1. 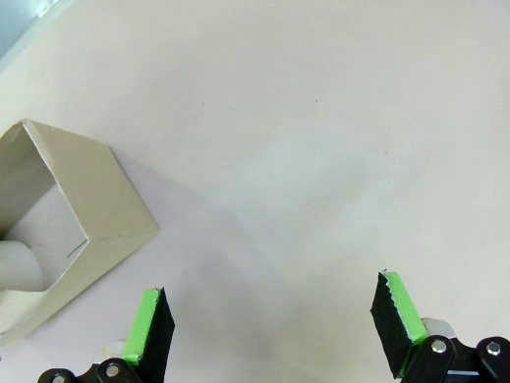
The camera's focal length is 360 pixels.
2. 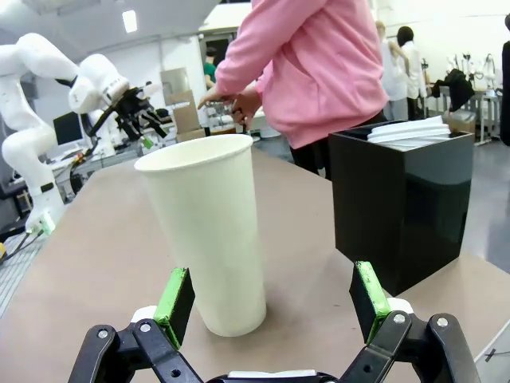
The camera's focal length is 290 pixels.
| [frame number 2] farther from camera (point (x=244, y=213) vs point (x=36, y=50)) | point (x=36, y=50) |
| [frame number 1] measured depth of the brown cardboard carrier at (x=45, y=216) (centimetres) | 26.3 |
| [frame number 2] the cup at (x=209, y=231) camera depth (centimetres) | 19.3 |
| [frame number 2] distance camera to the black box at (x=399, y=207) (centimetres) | 22.0 |
